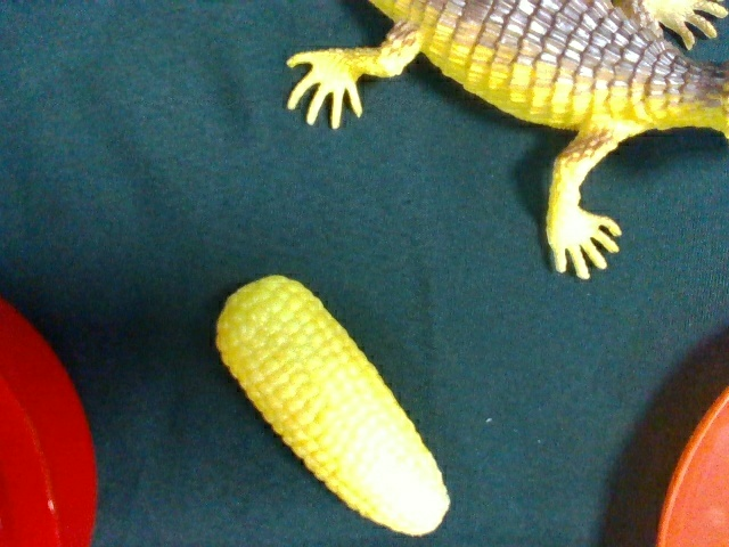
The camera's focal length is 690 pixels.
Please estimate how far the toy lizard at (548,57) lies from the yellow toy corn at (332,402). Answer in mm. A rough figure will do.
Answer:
115 mm
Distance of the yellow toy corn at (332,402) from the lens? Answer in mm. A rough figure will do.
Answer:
199 mm
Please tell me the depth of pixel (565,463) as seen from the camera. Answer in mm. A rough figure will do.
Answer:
227 mm
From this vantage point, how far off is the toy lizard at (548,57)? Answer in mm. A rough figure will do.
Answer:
196 mm
